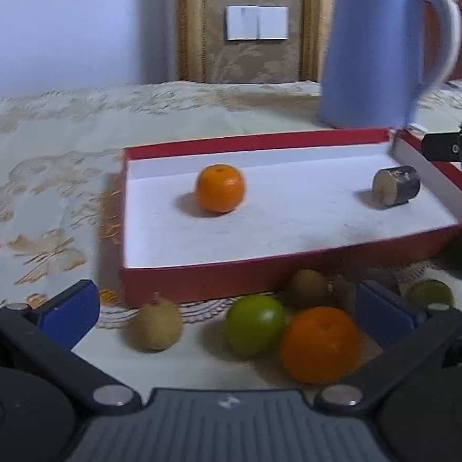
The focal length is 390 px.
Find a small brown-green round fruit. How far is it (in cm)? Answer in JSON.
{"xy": [159, 323], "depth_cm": 20.9}
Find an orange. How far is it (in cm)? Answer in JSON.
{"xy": [322, 342], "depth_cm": 18.4}
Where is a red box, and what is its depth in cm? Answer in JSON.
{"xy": [305, 212], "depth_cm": 34.4}
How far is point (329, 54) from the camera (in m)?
0.53
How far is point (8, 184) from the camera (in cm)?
38.7
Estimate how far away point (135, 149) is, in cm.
38.8
